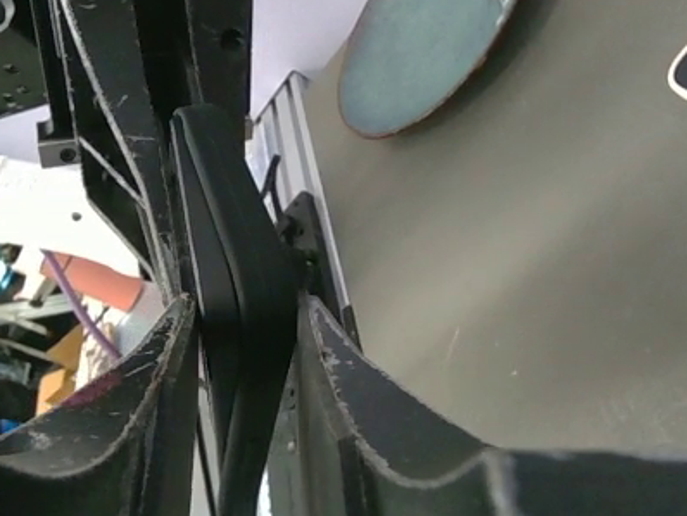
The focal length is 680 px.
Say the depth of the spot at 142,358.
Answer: roughly 10.3 cm
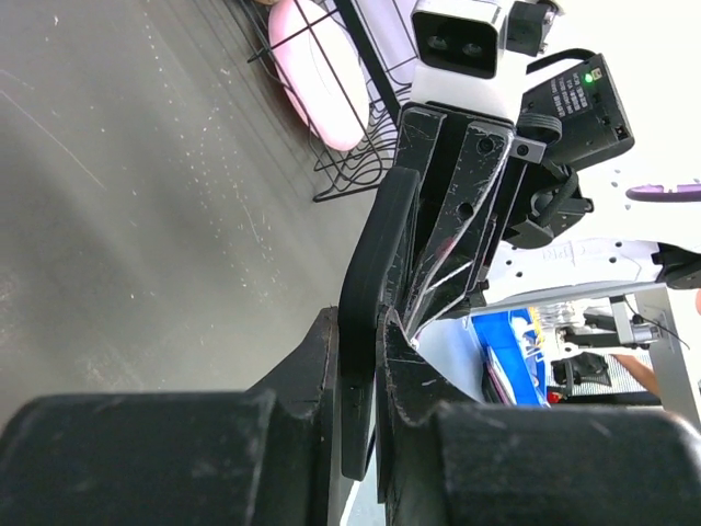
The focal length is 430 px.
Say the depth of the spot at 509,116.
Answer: roughly 21.7 cm
